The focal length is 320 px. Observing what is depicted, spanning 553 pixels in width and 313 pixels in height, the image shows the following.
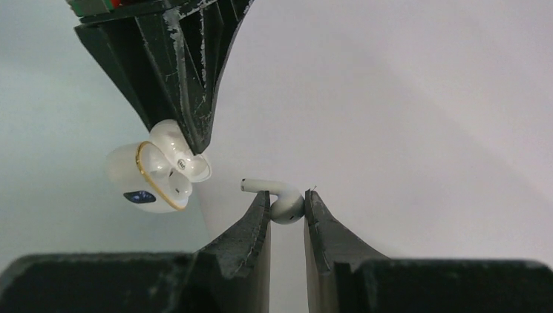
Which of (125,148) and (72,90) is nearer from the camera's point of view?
(125,148)

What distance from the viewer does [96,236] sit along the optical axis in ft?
1.399

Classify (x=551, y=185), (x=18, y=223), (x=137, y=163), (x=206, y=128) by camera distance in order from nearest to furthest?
1. (x=137, y=163)
2. (x=206, y=128)
3. (x=18, y=223)
4. (x=551, y=185)

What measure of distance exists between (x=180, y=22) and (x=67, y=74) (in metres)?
0.396

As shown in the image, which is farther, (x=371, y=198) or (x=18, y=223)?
(x=371, y=198)

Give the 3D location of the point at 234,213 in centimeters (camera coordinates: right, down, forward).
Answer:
(-8.5, 11.6, 64.7)

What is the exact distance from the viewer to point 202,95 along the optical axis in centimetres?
18.4

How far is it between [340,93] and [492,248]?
0.373m

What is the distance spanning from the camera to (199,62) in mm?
175

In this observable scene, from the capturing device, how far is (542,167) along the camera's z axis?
19.43 inches

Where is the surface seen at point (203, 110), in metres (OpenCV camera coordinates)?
(-0.042, -0.027, 0.187)

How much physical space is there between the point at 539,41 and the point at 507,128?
0.472 feet

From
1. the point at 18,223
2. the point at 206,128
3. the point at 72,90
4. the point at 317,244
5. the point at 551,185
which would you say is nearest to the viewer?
the point at 317,244

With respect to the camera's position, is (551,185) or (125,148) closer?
(125,148)

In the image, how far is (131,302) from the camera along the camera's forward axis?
0.105ft

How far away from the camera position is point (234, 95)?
0.637 m

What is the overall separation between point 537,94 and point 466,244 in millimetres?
270

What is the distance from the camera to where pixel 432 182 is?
0.542m

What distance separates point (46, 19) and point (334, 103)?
1.495ft

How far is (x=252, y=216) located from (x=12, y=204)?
362mm

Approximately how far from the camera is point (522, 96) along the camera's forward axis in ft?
1.628

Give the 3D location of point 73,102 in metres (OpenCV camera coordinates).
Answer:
(-0.285, -0.076, 0.458)

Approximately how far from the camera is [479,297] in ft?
0.101
